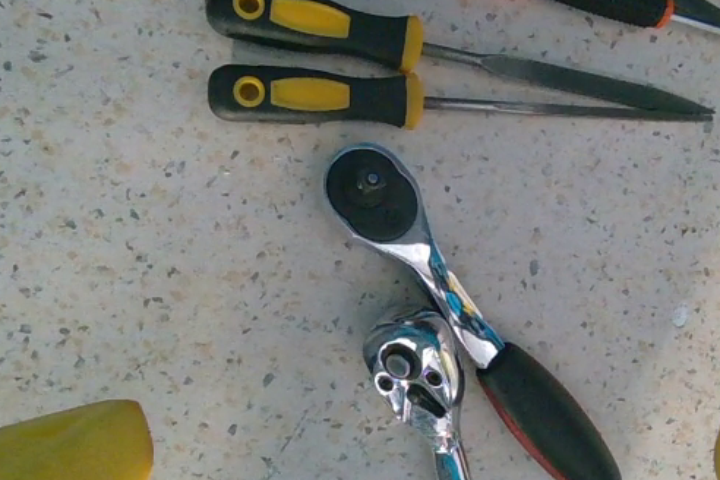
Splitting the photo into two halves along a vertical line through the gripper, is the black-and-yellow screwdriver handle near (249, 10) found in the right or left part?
Left.
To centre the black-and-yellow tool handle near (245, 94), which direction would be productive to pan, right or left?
Left.
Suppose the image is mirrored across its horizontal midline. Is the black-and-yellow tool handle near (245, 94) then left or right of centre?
Left.
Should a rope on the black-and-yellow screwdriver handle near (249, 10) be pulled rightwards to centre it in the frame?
Yes.
